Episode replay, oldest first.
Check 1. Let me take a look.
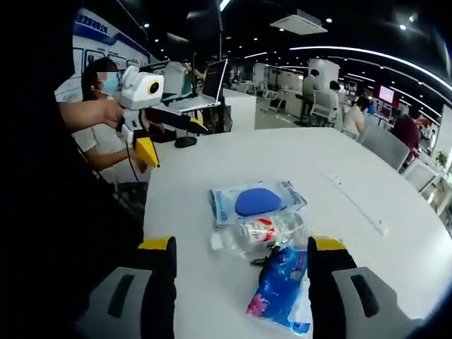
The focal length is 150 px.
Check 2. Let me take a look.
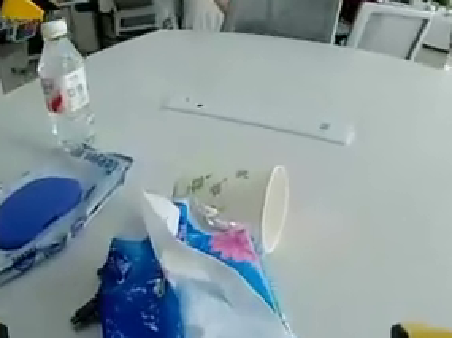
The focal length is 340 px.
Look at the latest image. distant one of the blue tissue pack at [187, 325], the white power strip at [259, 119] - the white power strip
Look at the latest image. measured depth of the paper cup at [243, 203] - 25.3 cm
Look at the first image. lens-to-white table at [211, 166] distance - 50.1 cm
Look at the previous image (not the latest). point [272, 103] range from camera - 434.5 cm
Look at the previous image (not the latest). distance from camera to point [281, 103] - 418.4 cm
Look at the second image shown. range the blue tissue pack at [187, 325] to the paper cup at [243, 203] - 12.3 cm
